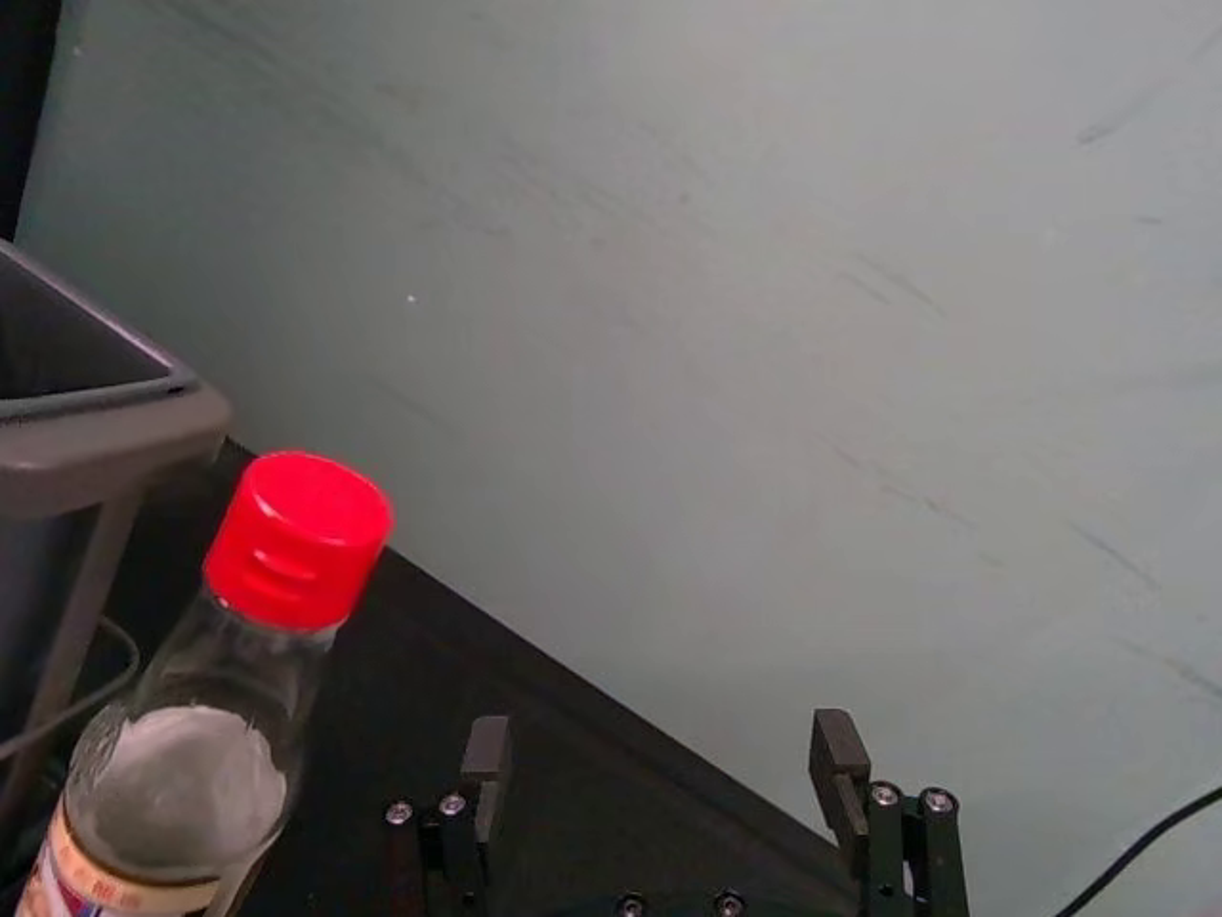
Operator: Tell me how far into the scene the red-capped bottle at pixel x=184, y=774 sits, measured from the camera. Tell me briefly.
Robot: The depth is 0.15 m.
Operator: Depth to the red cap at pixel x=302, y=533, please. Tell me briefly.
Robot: Around 0.13 m.
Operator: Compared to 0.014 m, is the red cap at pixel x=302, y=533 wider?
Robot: Yep
